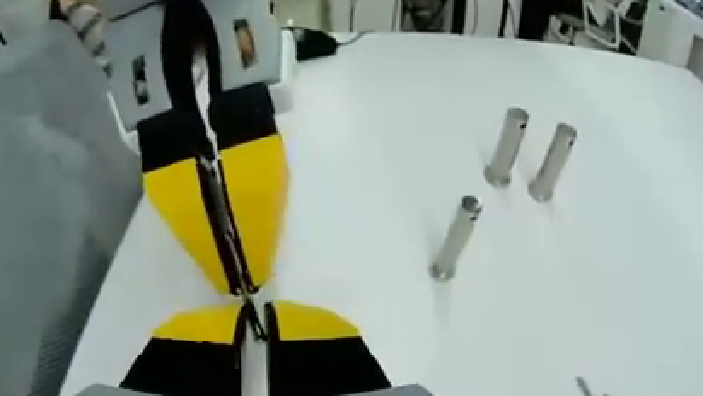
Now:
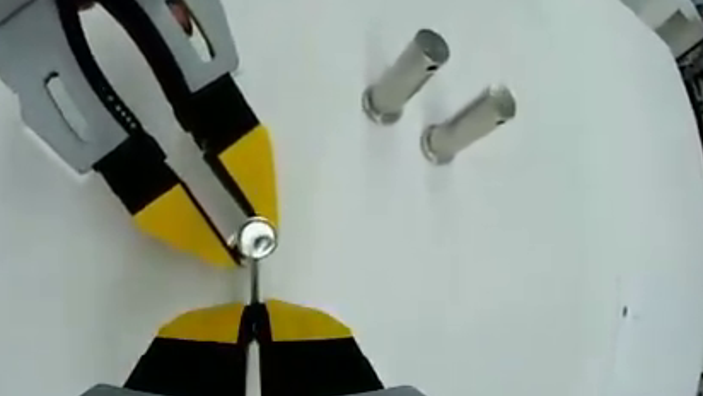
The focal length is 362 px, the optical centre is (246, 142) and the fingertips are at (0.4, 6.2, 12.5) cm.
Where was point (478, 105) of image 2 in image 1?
[555, 143]
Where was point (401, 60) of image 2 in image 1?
[502, 139]
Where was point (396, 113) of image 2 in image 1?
[508, 176]
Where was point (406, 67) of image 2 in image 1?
[505, 140]
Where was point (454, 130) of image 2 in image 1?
[547, 166]
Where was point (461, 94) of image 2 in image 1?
[543, 145]
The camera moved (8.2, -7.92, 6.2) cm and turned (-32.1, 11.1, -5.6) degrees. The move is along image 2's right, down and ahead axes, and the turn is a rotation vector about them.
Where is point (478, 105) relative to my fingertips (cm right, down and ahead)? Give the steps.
Same point in image 1: (555, 143)
Lens distortion: too large to triangulate
Estimated depth ≈ 14.9 cm
Right of the camera ≈ 11.3 cm
Down from the camera ≈ -1.8 cm
Offset = (right, down, depth) - fingertips = (11.3, -1.8, 14.9) - (0.4, 6.2, 12.5) = (10.9, -8.0, 2.4) cm
If I closed now, would that point be between the fingertips? no
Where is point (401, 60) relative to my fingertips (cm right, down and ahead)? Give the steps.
Same point in image 1: (502, 139)
Lens distortion: too large to triangulate
Estimated depth ≈ 16.2 cm
Right of the camera ≈ 7.6 cm
Down from the camera ≈ -4.0 cm
Offset = (right, down, depth) - fingertips = (7.6, -4.0, 16.2) - (0.4, 6.2, 12.5) = (7.2, -10.2, 3.7) cm
If I closed now, would that point be between the fingertips? no
